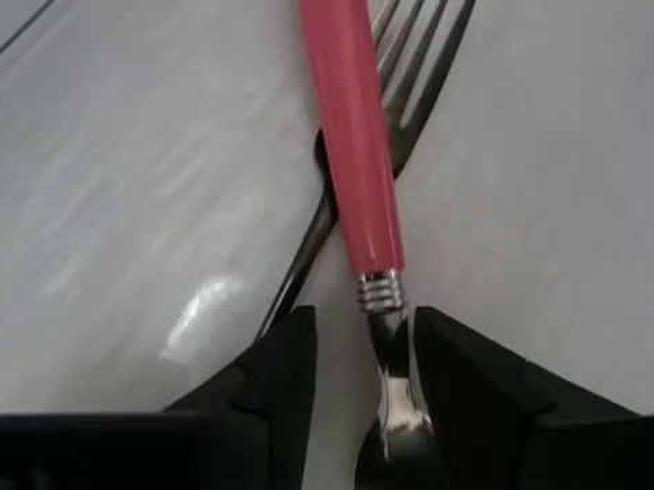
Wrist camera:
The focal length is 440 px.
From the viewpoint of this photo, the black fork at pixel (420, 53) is 0.130 m away.
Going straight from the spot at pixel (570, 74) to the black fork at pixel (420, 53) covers 0.049 m.
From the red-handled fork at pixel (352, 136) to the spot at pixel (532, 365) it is 0.066 m.
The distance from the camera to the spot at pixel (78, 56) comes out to 0.133 m.
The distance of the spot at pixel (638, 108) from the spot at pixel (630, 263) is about 0.049 m.
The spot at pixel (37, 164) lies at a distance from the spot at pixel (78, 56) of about 0.036 m.
